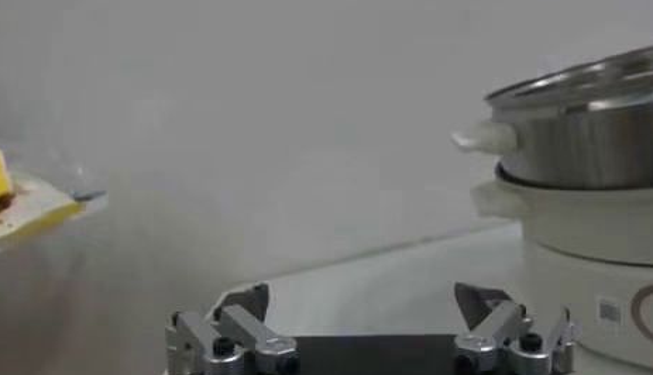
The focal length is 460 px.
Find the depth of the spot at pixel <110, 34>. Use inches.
The depth is 28.8 inches.

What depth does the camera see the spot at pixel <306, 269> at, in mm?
Roughly 779 millimetres from the viewpoint.

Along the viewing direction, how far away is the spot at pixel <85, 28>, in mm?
It's about 735 millimetres away.

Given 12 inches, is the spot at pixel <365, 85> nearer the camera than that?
No

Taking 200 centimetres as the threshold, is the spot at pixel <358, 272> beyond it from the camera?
No

